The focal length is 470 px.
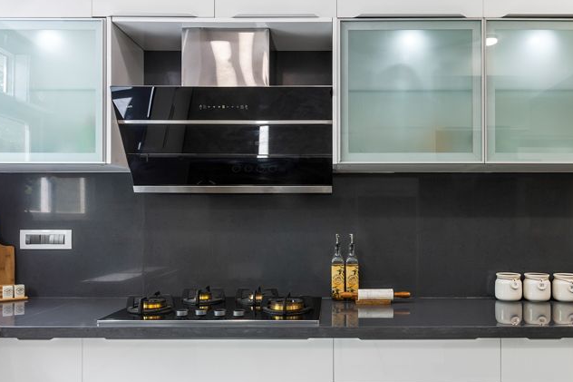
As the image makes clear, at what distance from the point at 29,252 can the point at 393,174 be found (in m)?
1.75

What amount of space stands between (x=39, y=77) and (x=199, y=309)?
113cm

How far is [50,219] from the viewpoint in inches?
92.9

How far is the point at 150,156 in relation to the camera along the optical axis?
2095 mm

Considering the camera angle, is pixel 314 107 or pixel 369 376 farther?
pixel 314 107

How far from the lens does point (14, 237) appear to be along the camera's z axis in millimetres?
2370

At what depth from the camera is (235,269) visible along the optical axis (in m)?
2.25

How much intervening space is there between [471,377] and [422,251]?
74cm

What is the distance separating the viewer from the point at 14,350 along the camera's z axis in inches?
65.9

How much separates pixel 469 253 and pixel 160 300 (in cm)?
137

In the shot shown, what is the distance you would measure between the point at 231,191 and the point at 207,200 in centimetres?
15

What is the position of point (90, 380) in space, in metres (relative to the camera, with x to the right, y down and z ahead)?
(-0.65, 0.64, 1.63)

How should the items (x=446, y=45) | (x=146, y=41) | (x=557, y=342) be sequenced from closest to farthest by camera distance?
(x=557, y=342) → (x=446, y=45) → (x=146, y=41)

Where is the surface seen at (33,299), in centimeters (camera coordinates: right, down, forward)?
(-115, 51, 229)

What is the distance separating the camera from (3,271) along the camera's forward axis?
90.6 inches

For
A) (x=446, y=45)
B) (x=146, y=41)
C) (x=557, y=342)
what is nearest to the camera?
(x=557, y=342)

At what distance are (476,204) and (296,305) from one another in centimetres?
102

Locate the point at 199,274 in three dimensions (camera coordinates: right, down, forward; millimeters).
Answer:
(-404, 397, 2266)

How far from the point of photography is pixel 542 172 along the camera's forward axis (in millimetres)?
2096

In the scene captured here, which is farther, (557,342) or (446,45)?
(446,45)

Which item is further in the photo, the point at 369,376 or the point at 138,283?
the point at 138,283

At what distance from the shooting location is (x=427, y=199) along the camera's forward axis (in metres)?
2.16

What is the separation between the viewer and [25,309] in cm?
200
